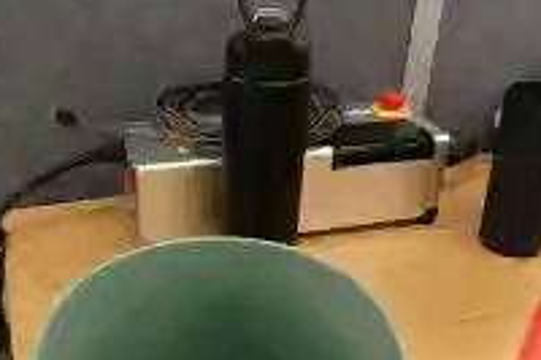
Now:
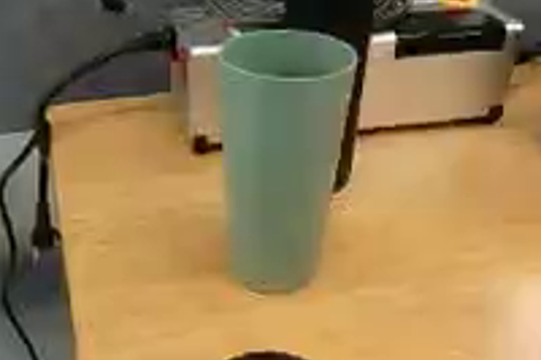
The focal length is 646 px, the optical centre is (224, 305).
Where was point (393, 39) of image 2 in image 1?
[329, 152]
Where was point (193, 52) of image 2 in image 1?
[140, 170]
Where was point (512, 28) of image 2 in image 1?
[440, 139]
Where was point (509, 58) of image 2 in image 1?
[440, 164]
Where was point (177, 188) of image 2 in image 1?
hidden
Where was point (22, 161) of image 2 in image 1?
out of view
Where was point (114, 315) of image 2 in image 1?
out of view
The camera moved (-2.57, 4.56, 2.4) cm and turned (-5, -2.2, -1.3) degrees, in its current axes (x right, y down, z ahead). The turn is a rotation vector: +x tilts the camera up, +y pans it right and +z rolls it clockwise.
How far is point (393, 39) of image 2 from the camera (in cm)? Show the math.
Same point in image 1: (329, 152)
Lens distortion: small
Corrected for the turn = (329, 152) rotated by (5, 2.2, 1.3) degrees = (362, 93)
Parallax in y = 93 - 39 = 54 px
Pixels from centre = 93 - 305 = -212 px
Depth = (focal length · move down - pixels from centre · move ahead) / parallax = (646 · 4.56 - (-212) · 2.4) / 54 = (2945.76 - (-508.8)) / 54 = 3454.56 / 54 = 64.0 cm
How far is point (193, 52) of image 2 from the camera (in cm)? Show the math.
Same point in image 1: (140, 170)
Lens distortion: small
Corrected for the turn = (140, 170) rotated by (5, 2.2, 1.3) degrees = (167, 109)
Parallax in y = 109 - 52 = 57 px
Pixels from centre = 109 - 305 = -196 px
Depth = (focal length · move down - pixels from centre · move ahead) / parallax = (646 · 4.56 - (-196) · 2.4) / 57 = (2945.76 - (-470.4)) / 57 = 3416.16 / 57 = 59.9 cm
